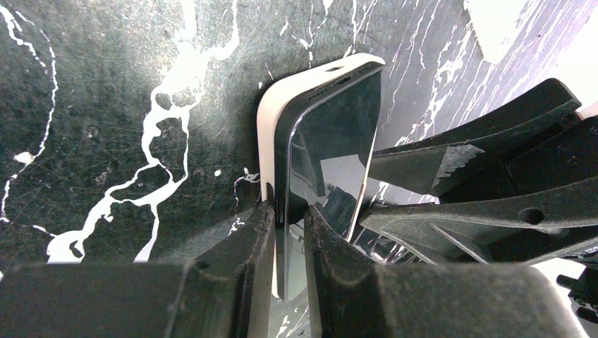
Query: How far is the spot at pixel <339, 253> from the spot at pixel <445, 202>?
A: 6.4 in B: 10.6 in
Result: A
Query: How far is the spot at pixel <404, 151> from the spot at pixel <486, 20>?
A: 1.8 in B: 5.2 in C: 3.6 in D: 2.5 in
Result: B
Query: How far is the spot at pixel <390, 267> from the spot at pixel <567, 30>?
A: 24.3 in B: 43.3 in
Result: A
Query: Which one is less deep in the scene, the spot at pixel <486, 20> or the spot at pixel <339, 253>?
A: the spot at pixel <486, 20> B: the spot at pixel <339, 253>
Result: B
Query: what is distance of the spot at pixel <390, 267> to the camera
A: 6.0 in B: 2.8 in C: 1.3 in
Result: C
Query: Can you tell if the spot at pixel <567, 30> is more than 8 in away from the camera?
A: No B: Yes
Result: B
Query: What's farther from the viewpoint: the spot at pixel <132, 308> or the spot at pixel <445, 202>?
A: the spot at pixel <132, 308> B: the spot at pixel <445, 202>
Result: B
